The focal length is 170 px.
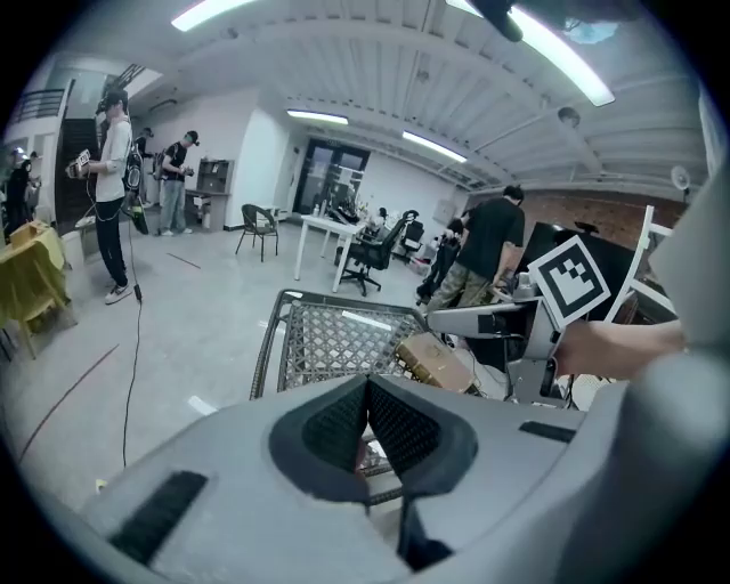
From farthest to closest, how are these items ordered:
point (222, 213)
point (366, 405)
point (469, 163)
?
point (469, 163), point (222, 213), point (366, 405)

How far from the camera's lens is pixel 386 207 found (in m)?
4.53

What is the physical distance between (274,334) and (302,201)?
17.624ft

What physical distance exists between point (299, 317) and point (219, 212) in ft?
10.96

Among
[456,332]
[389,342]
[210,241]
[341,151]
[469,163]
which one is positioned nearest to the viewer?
[456,332]

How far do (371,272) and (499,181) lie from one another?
3580mm

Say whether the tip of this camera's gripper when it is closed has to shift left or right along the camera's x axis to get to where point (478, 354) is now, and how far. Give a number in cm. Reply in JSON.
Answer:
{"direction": "right", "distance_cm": 13.9}

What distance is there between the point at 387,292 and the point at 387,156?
13.235ft

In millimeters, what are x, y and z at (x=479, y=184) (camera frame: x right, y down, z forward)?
(2944, -2759, 3544)

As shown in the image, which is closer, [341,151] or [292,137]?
[292,137]

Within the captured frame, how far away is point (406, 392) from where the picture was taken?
7.6 cm

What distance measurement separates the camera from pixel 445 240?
6.265 ft

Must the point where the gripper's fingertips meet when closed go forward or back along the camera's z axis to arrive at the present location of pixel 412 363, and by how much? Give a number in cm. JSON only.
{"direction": "forward", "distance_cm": 34.4}

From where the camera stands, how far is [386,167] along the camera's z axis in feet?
13.59

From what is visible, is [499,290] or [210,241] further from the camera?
[210,241]

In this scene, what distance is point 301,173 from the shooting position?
4.38 m

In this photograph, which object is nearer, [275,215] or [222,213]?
[222,213]

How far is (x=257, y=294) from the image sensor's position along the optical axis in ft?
4.93

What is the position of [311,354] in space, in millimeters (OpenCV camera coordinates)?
(-137, 163, 419)

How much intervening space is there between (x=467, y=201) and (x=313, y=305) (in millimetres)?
5460

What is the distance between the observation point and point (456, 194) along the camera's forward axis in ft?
13.73

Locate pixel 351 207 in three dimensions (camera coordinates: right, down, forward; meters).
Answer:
(-0.224, -1.413, 2.717)

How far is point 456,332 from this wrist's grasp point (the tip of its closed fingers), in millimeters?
119

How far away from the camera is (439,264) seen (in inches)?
82.13

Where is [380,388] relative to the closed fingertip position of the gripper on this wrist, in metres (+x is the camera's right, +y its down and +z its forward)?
(0.000, -0.001, -0.024)

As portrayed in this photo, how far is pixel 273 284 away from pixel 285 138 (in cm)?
373.9

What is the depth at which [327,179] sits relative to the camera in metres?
4.45
